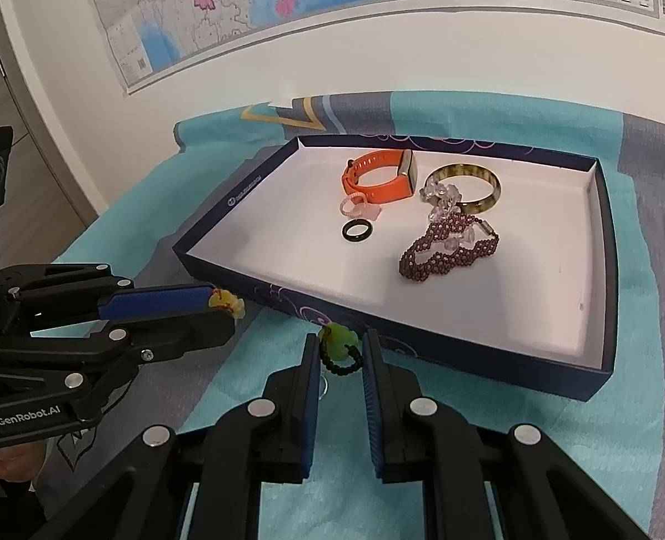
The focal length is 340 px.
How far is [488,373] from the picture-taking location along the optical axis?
145mm

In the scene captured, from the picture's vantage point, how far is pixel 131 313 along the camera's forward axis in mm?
137

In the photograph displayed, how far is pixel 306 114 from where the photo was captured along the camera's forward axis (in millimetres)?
410

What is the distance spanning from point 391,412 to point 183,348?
0.287 ft

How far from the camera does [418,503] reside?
4.70 inches

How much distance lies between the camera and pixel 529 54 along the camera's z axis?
240mm

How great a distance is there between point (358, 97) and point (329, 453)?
0.37 meters

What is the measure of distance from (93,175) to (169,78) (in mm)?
863

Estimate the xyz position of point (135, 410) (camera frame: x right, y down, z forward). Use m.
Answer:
(-0.134, 0.097, 0.190)

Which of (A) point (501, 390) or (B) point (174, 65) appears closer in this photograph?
(A) point (501, 390)

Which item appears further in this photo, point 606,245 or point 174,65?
point 174,65

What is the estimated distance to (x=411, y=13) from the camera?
0.27m

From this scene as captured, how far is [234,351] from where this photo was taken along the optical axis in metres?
0.21

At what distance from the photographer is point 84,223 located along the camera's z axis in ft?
3.83

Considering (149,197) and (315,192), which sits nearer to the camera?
(315,192)

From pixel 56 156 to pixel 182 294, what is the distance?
1.42m

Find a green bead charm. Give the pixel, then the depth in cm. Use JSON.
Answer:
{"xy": [336, 339], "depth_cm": 13.2}

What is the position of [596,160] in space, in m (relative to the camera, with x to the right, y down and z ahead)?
(0.204, -0.083, 0.194)
